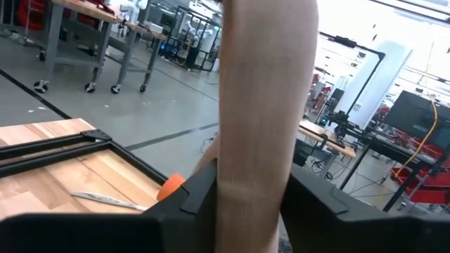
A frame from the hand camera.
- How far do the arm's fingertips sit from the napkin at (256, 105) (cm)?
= 5
